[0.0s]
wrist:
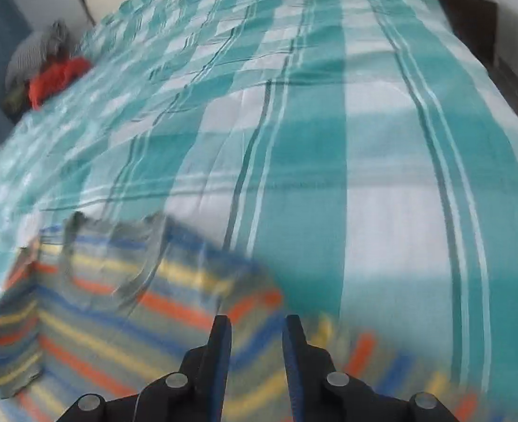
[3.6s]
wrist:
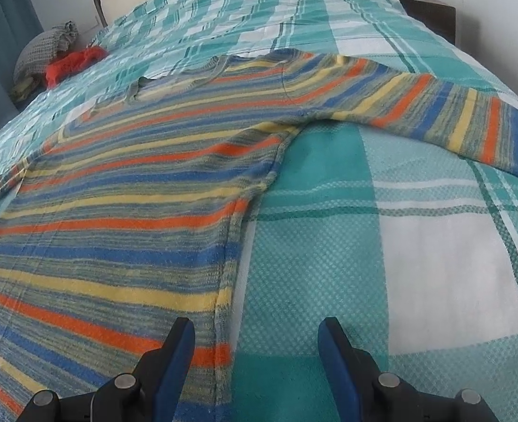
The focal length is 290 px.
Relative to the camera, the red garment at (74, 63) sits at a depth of 113.5 cm.
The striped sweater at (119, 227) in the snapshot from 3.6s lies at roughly 19.9 cm from the camera.
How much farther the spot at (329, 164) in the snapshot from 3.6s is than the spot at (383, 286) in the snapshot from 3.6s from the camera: 6.7 cm.
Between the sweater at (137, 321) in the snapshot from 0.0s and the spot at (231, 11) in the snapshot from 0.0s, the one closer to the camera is the sweater at (137, 321) in the snapshot from 0.0s.
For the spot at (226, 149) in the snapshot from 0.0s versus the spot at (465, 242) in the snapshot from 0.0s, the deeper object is the spot at (226, 149) in the snapshot from 0.0s.
